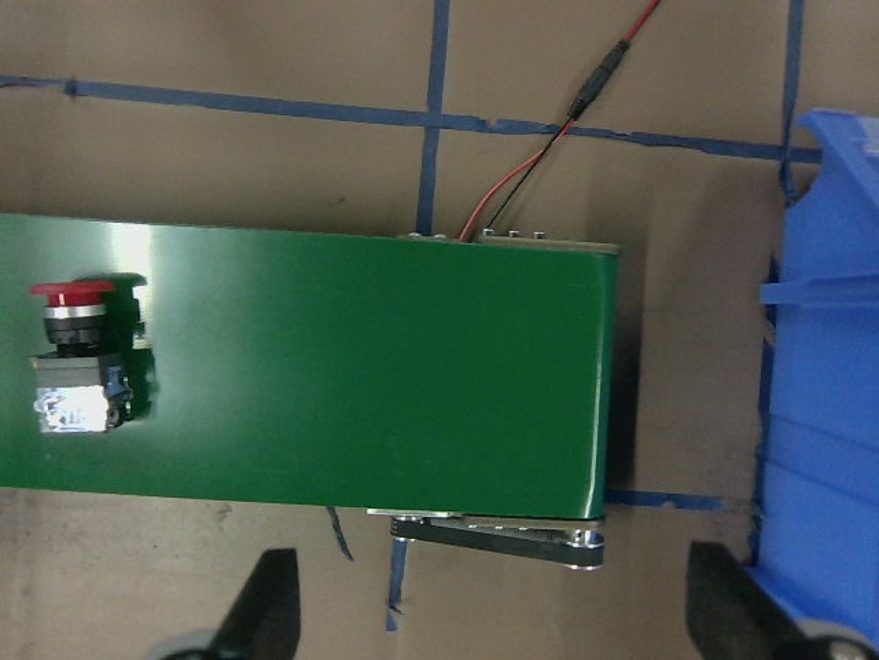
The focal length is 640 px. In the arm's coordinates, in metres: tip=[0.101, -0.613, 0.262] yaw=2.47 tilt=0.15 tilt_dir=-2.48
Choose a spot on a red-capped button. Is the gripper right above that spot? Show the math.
Red-capped button: pixel (65, 294)
Spot straight below the gripper: (454, 446)
Offset right in the picture ≈ -0.201 m
Offset up in the picture ≈ 0.087 m
Picture right, in the arm's axes = (cos(yaw), sin(yaw)) = (cos(2.47), sin(2.47)) = (-0.783, 0.622)
Picture up, in the arm's axes = (-sin(yaw), cos(yaw)) = (-0.622, -0.783)
Move = offset right × picture right + offset up × picture up = -0.201 × (-0.783, 0.622) + 0.087 × (-0.622, -0.783) = (0.103, -0.193) m
Target = tip + move = (0.101, -0.613) + (0.103, -0.193) = (0.204, -0.806) m
Distance to move = √(0.103² + (-0.193)²) = 0.219 m
Lined up (within 0.02 m)? 0.219 ≥ 0.02, so no
